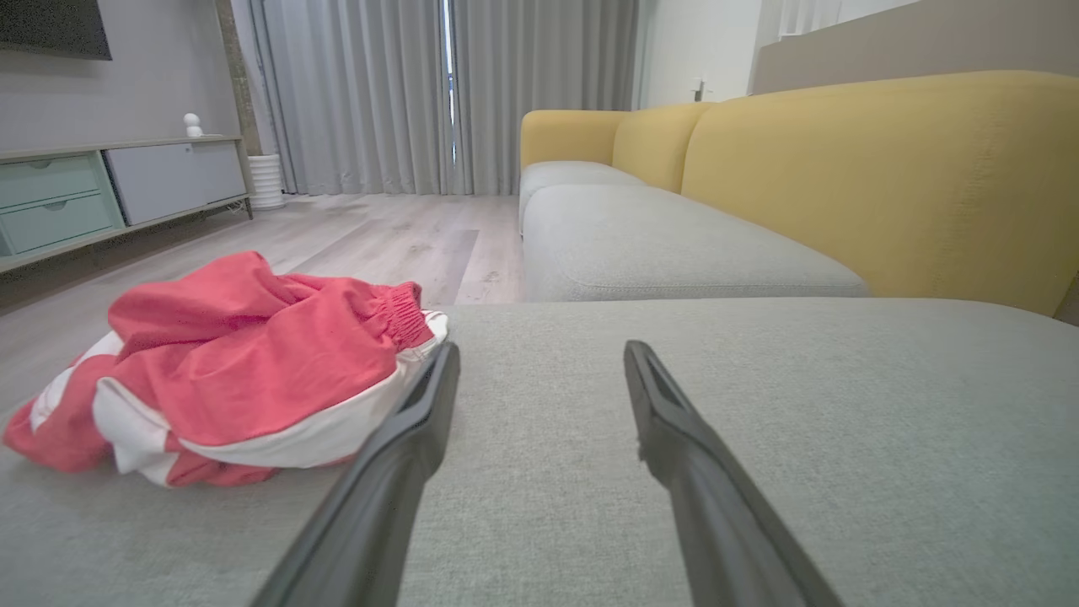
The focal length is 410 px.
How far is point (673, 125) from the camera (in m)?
1.69
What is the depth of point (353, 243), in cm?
211.0
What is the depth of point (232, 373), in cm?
20.1
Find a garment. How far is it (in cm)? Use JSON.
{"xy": [245, 363], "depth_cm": 21.0}
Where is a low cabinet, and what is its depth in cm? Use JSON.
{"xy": [102, 190], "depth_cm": 157.5}
